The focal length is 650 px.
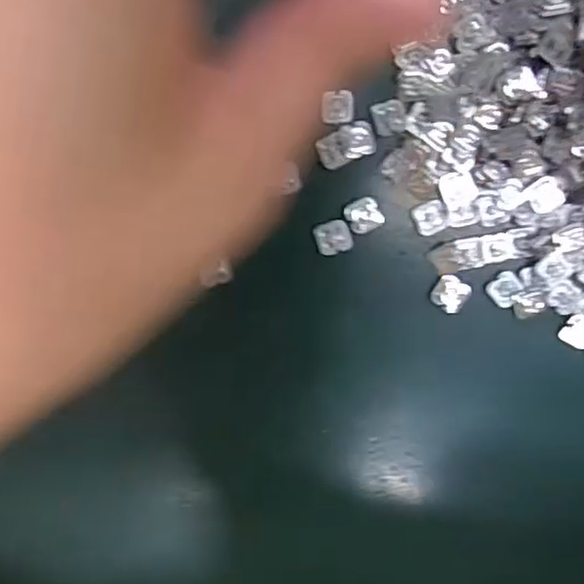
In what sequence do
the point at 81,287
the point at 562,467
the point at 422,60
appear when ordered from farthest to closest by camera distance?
the point at 562,467 > the point at 422,60 > the point at 81,287

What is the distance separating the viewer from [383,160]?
20.7cm

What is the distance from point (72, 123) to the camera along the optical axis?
0.08m

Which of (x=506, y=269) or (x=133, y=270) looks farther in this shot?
(x=506, y=269)

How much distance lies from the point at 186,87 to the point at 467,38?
14.3 centimetres

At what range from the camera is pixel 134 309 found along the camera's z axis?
4.13 inches

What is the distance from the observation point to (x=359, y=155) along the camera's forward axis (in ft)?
0.68

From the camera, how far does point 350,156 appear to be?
0.676ft

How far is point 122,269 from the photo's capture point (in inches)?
3.83

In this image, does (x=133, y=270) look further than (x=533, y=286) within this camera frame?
No

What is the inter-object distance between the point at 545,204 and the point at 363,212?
6.0 centimetres

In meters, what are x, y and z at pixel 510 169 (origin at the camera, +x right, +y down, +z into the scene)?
(0.070, -0.039, 0.207)

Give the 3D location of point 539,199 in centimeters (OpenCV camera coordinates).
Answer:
(8.0, -3.0, 21.0)

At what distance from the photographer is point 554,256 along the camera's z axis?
8.34 inches

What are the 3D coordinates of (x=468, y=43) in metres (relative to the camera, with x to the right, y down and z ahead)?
(0.056, -0.078, 0.203)

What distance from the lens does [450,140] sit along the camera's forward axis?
204mm

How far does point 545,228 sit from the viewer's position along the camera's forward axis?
21.2 centimetres

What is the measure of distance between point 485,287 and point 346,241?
0.162ft

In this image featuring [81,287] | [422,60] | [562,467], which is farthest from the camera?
[562,467]

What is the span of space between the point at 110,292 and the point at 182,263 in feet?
0.04

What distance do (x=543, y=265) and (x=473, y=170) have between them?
39mm
